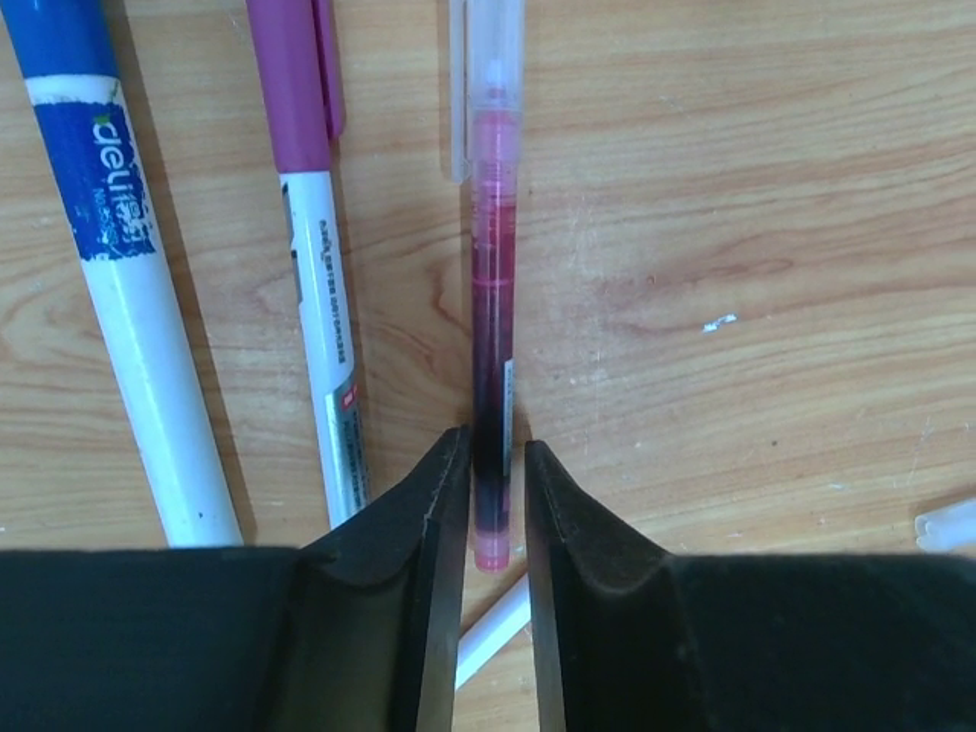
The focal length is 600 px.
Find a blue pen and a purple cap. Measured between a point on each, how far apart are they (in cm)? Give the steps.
Blue pen: at (63, 46), depth ≈ 10.2 cm
Purple cap: at (293, 34), depth ≈ 10.9 cm
Gap in the image plane ≈ 3.8 cm
Depth gap = 10.9 - 10.2 = 0.7 cm
Straight-line distance = sqrt(gap in the image plane^2 + depth gap^2) = sqrt(3.8^2 + 0.7^2) = 3.9 cm
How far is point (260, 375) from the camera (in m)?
0.139
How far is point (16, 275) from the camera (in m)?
0.125
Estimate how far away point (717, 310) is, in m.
0.149
